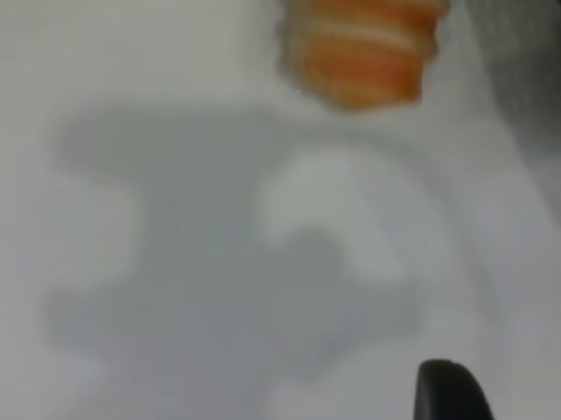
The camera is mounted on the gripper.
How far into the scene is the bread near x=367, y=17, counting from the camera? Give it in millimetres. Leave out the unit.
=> 294
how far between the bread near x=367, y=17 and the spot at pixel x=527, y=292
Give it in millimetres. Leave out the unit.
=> 144
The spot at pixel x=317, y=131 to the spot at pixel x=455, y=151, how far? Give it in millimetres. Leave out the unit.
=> 61
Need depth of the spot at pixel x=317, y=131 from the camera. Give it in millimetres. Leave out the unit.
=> 336
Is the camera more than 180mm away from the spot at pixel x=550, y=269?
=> yep
